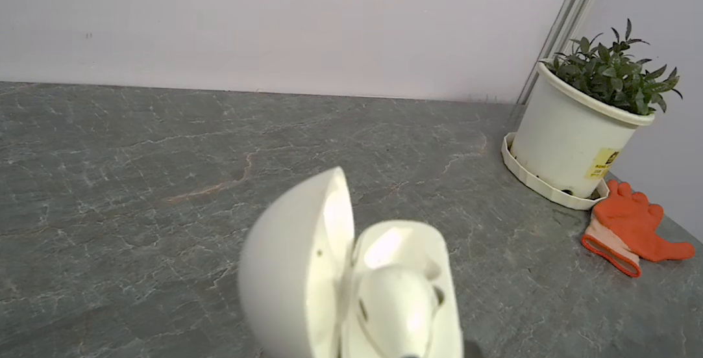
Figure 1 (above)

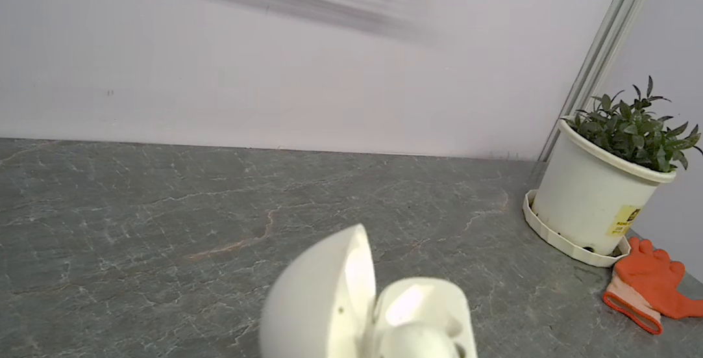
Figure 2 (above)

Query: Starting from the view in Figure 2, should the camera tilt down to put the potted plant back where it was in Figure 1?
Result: yes
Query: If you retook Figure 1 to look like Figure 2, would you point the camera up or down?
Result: up
